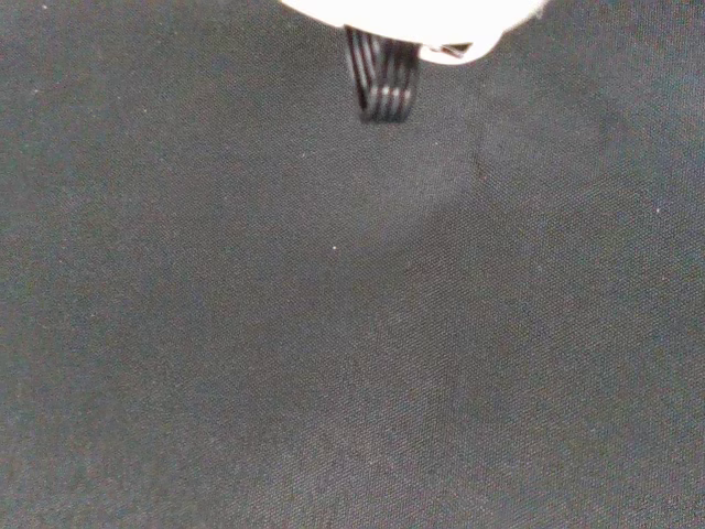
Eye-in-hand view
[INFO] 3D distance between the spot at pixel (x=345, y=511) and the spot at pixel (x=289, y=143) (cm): 11
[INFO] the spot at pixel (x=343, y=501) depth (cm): 19
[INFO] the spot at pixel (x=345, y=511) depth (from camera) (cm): 19
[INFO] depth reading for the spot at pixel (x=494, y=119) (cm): 20
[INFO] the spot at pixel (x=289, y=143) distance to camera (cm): 21
